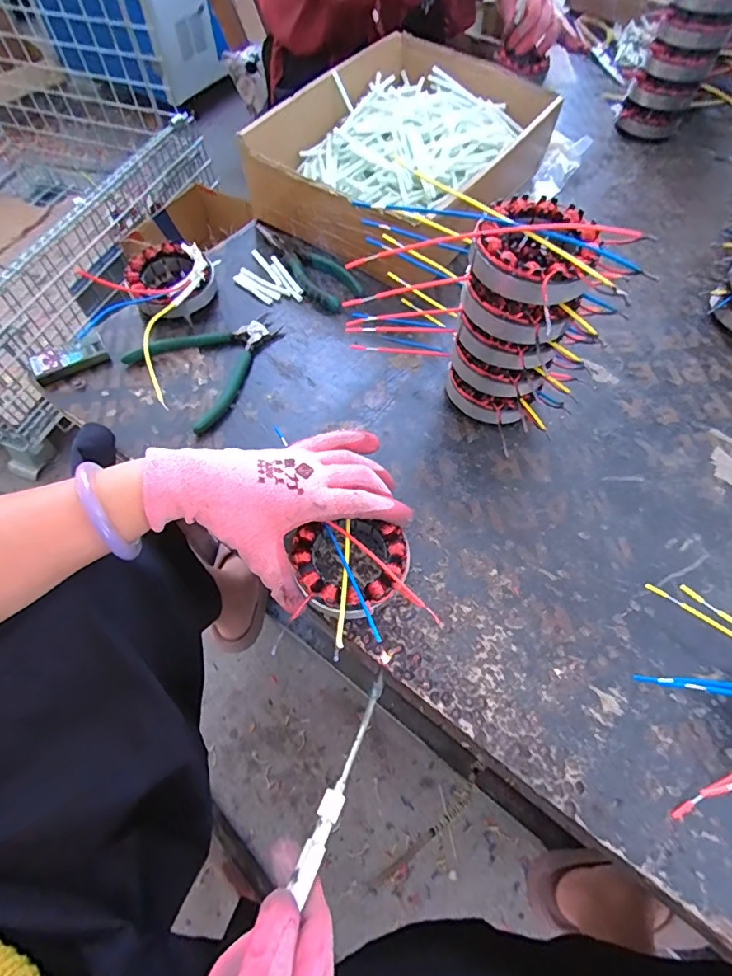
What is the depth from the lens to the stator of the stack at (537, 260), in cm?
33.6
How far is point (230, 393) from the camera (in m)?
0.47
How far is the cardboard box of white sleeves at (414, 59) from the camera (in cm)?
58.5
